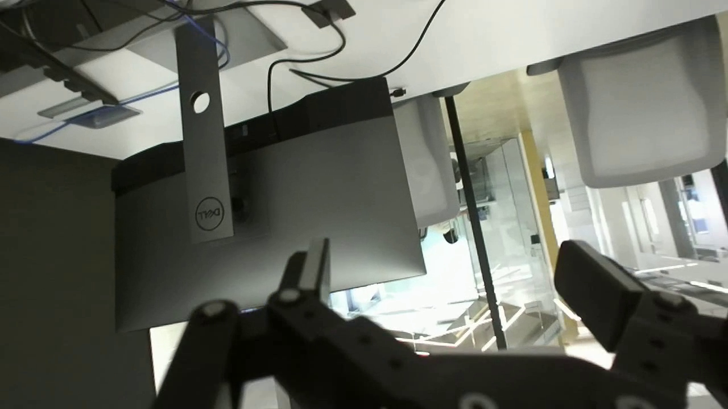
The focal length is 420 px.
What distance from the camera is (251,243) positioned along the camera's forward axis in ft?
2.429

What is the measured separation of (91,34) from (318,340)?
0.849m

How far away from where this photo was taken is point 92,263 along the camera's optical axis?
49.16 inches

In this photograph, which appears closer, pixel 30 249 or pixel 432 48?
pixel 432 48

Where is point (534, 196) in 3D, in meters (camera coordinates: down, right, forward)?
(-0.090, 1.878, 4.585)

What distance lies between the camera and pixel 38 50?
667mm

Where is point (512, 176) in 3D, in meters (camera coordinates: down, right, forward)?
(-0.322, 1.737, 4.872)

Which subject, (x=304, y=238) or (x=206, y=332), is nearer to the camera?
(x=206, y=332)

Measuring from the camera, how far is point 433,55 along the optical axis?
39.59 inches

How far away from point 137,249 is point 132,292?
0.084 meters

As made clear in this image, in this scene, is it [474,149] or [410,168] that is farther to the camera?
[474,149]

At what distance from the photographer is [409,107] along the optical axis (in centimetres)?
137.1

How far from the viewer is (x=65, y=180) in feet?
3.981

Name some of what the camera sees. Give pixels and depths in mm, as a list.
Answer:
- monitor (319, 198): 711 mm

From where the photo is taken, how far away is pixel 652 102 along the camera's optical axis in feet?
3.780

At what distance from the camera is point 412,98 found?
52.14 inches

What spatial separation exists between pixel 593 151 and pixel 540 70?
0.286 meters

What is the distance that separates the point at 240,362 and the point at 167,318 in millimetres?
773
